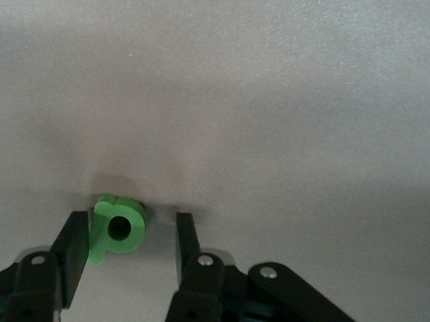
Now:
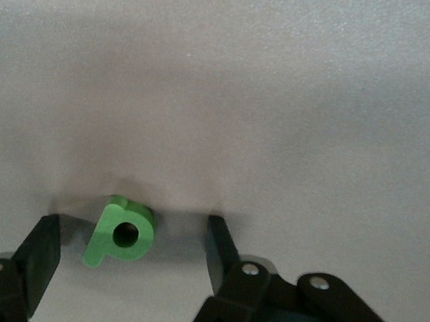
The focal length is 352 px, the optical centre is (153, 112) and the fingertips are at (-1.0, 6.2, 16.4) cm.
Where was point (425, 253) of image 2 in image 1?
[350, 237]
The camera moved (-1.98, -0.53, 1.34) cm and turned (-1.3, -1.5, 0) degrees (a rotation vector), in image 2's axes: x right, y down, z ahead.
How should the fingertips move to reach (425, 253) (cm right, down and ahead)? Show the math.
Same point in image 1: (350, 237)
Lens distortion: small
Corrected for the turn = (350, 237) rotated by (1.3, 1.5, 0) degrees = (361, 230)
Shift in x = 361 − 425 = -64 px
Pixels from centre = 361 − 153 = 208 px
Depth = (focal length × move right − pixels from centre × move ahead) / shift = (352 × (-1.98) − 208 × 1.34) / (-64) = (-696.96 − 278.72) / (-64) = -975.68 / (-64) = 15.2 cm
Right of the camera ≈ 11.9 cm
Down from the camera ≈ 6.2 cm
Offset = (right, down, depth) − fingertips = (11.9, 6.2, 15.2) − (-1.0, 6.2, 16.4) = (12.9, 0.0, -1.2) cm
If I closed now, would that point be between the fingertips? no
